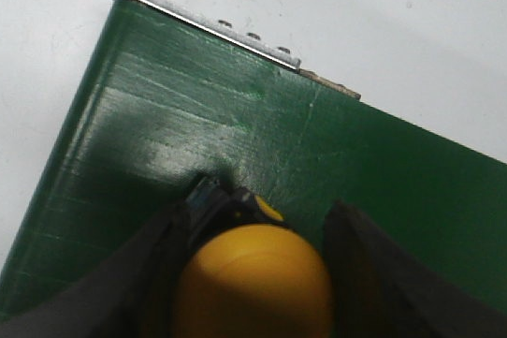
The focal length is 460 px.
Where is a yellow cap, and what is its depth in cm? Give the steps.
Pixel: (253, 299)
Endpoints: (175, 300), (331, 300)
Span in pixels = 331 - 175 = 156 px
Actual span: about 3.8 cm
Distance = focal length * actual span / span in pixels = 460 * 3.8 / 156 = 11.2 cm
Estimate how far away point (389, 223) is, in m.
0.209
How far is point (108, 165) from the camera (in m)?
0.177
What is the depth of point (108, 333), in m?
0.069
